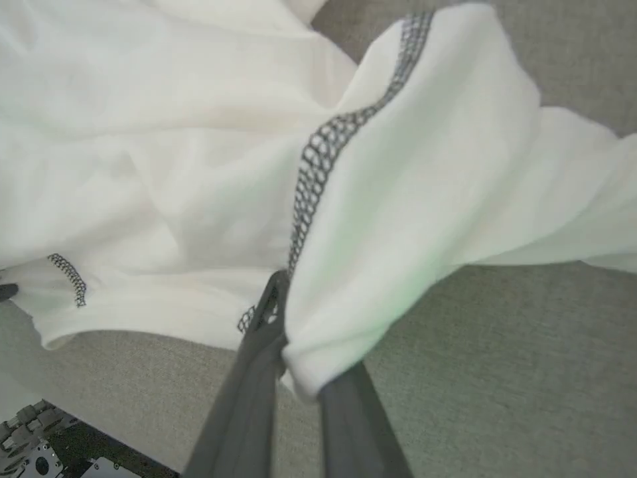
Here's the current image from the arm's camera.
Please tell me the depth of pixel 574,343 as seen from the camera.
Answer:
12.8 cm
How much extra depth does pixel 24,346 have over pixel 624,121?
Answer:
6.6 cm
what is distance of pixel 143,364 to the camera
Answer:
17.3 cm
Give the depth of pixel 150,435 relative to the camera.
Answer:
17.6 cm
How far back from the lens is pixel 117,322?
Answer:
15.6 cm
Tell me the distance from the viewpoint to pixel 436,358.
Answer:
13.9 cm
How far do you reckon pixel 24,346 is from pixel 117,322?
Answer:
10.2 cm
